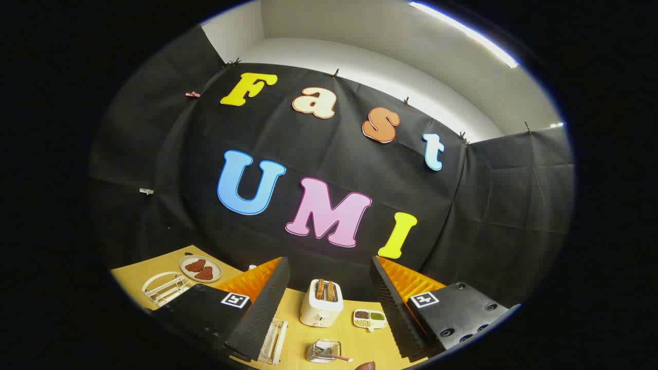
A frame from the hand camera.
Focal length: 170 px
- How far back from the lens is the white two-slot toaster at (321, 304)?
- Roughly 16.7 inches.
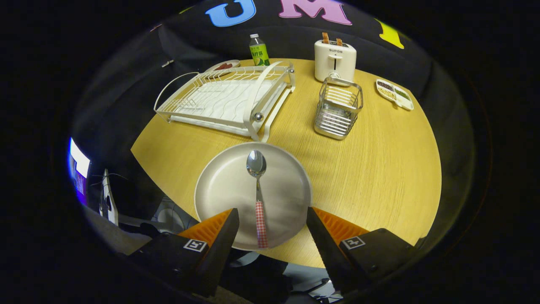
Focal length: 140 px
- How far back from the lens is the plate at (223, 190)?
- Roughly 8.9 inches.
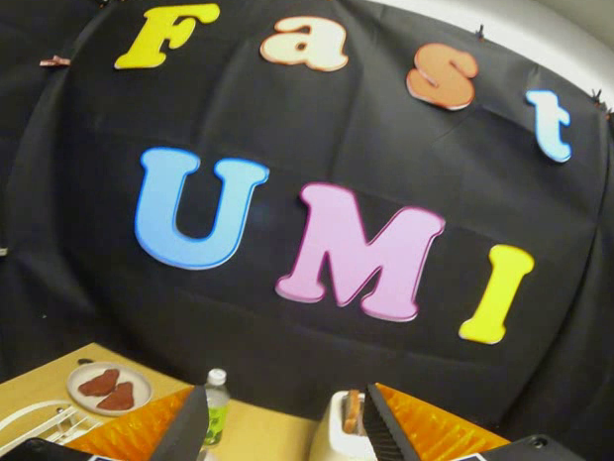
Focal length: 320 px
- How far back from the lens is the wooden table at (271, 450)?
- Roughly 19.8 inches.
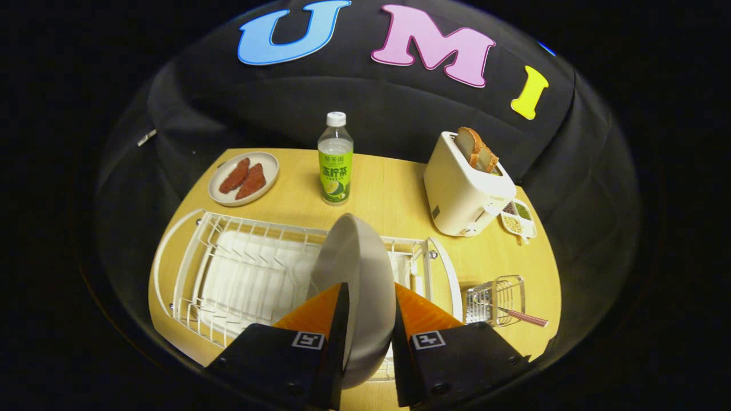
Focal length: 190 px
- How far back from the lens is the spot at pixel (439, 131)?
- Roughly 20.3 inches.
